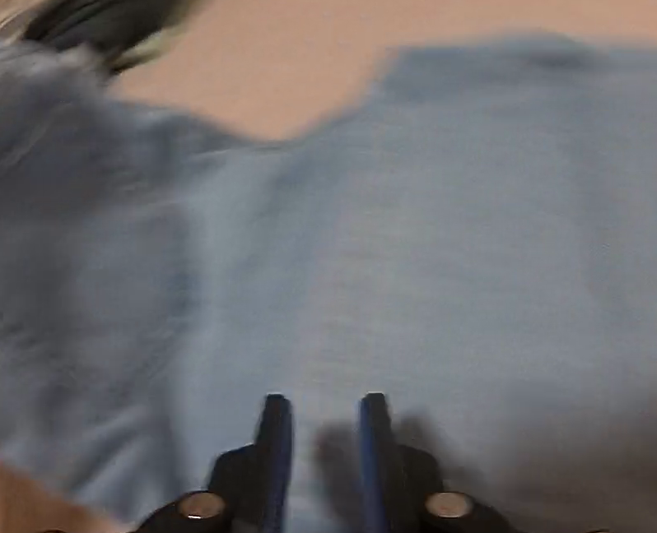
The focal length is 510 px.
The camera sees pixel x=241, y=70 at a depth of 0.32 meters.
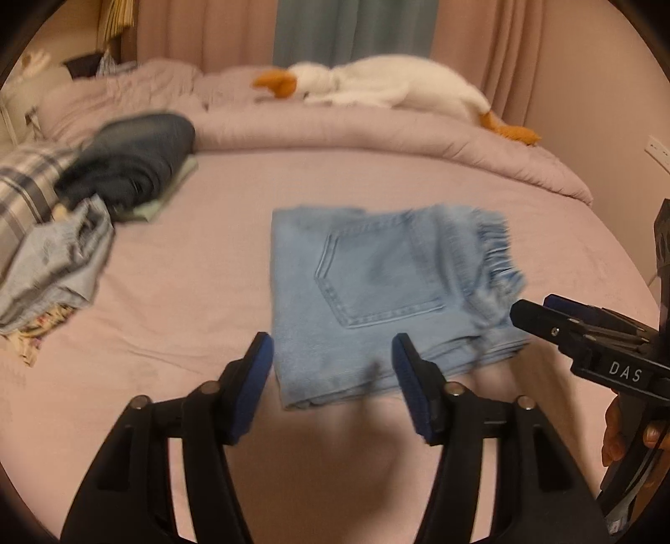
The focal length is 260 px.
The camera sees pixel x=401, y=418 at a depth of 0.16 meters.
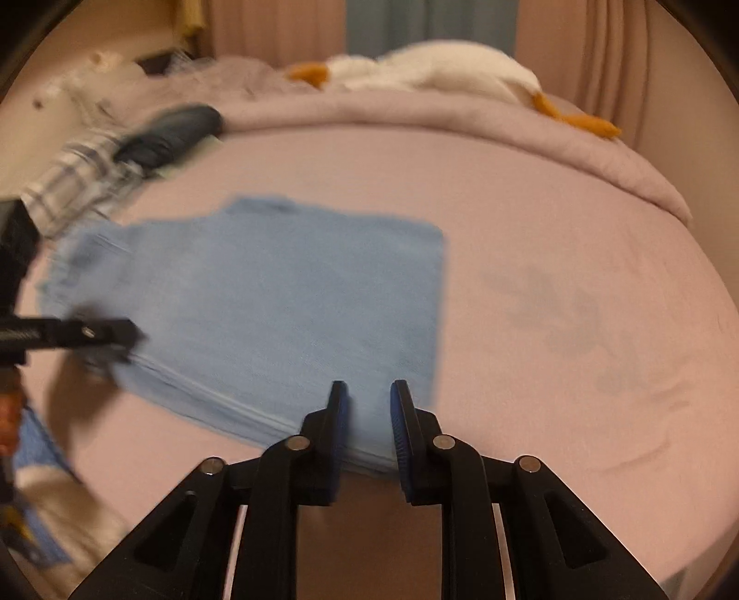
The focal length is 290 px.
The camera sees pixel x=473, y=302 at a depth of 0.19 meters.
